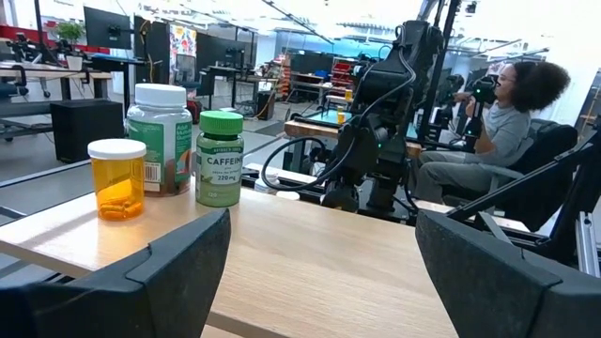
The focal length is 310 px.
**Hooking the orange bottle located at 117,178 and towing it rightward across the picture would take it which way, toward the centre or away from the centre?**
Toward the centre.

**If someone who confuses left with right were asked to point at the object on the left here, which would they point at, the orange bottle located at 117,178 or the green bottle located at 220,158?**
The green bottle.

